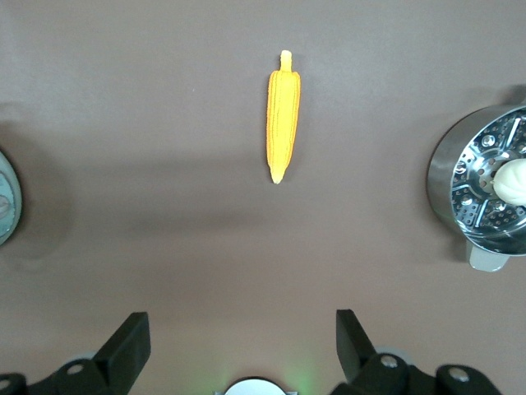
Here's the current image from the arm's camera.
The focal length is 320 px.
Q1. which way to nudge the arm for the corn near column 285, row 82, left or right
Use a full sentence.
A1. Compared with the jaws, the corn is off to the right.

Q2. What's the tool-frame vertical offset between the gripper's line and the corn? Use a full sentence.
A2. In the wrist camera image, the vertical offset of the corn from the gripper's pointing line is 19.8 cm up.

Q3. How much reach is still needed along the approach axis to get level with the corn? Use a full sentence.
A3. Measured along the approach axis, the fingertips are short of the corn by 34.5 cm.

